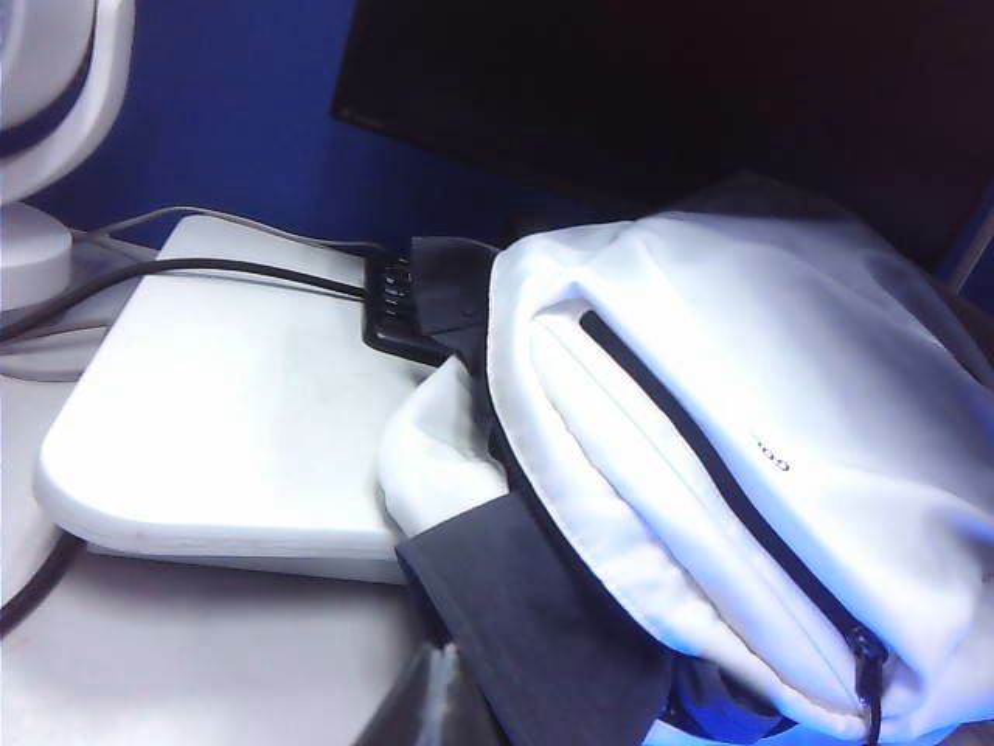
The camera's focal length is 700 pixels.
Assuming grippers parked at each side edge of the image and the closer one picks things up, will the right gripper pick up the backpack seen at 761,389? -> Yes
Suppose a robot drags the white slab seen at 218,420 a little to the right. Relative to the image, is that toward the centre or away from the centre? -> Toward the centre
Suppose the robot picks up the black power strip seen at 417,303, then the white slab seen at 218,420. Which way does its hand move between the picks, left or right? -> Left
